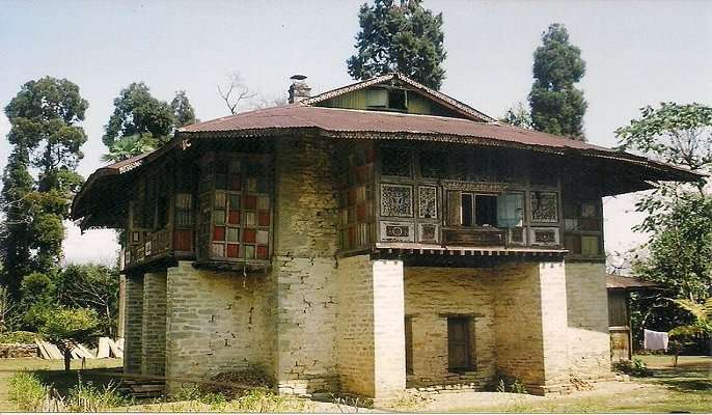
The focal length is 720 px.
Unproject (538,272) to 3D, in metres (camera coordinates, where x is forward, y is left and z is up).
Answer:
(17.23, -4.37, -1.56)

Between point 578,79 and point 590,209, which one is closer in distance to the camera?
point 590,209

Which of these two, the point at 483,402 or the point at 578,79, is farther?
the point at 578,79

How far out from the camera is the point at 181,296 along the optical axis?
1677 centimetres

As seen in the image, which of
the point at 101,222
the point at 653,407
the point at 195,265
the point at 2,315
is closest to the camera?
the point at 653,407

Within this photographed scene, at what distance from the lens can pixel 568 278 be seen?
19.0 meters

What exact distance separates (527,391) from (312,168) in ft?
24.4

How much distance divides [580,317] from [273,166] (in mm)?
9060

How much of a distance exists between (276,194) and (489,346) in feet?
22.2

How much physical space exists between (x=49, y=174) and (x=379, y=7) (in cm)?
1820

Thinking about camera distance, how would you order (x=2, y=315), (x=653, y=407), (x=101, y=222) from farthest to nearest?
(x=2, y=315), (x=101, y=222), (x=653, y=407)

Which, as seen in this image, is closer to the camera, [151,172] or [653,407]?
[653,407]

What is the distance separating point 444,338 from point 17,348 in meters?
20.9

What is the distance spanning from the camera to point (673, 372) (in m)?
21.1

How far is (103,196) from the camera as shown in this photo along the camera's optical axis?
21.1 metres

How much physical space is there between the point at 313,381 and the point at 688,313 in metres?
17.6

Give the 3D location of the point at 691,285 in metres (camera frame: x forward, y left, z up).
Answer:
(24.30, -11.37, -2.65)

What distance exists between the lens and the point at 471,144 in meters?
15.9

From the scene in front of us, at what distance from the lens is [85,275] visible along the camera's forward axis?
36469mm

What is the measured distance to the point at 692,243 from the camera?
2338cm

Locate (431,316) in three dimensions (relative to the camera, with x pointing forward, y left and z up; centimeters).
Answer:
(1805, -189, -275)

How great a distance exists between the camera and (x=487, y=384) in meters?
18.3

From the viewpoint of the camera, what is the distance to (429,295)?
18156 mm
